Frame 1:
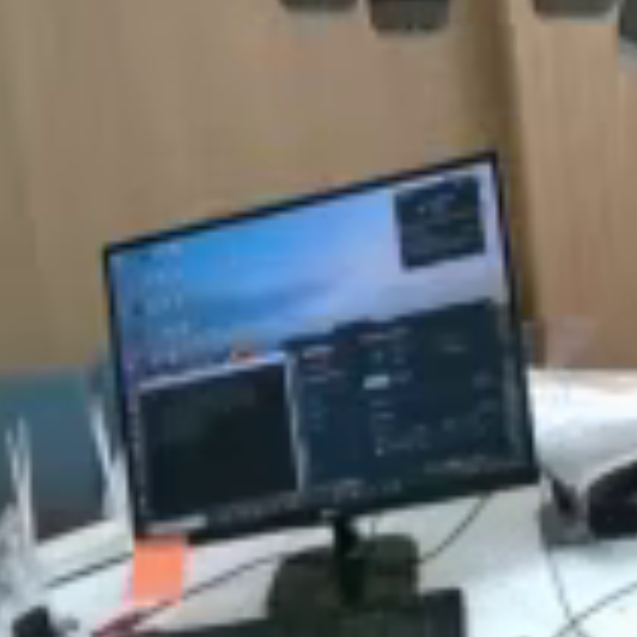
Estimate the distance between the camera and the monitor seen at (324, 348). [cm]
About 109.3 cm
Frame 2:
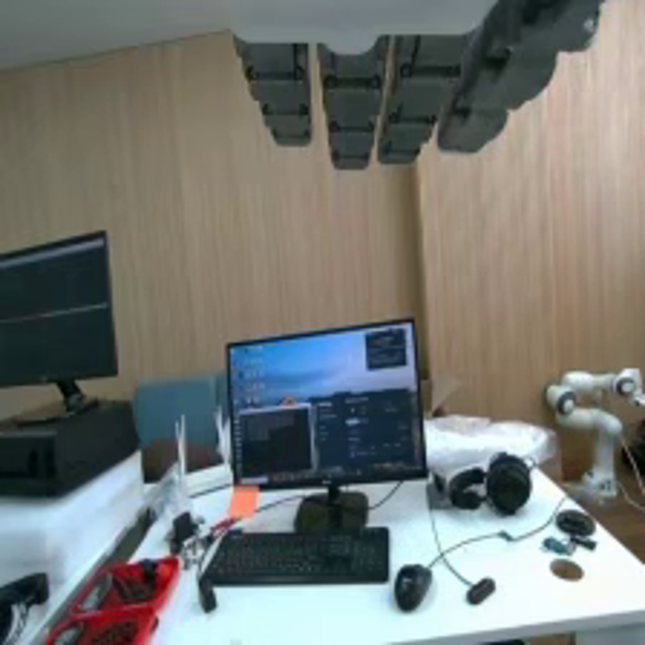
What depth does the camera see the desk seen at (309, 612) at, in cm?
About 80.3 cm
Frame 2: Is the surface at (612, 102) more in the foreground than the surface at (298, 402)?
Nope
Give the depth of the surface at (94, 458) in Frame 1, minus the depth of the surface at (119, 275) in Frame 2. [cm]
-42.1 cm
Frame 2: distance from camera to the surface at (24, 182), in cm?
About 288.6 cm
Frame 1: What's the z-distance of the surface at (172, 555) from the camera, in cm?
About 111.6 cm
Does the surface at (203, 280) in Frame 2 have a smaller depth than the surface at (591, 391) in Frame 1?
Nope
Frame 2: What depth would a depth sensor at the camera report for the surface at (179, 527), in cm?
About 108.2 cm
